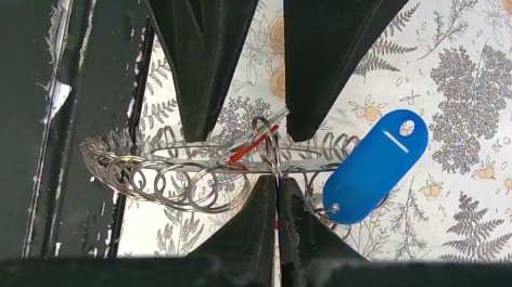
1. How far to the left or right of where the gripper is pointing is the blue teardrop plastic key tag (inches)?
1.6 inches right.
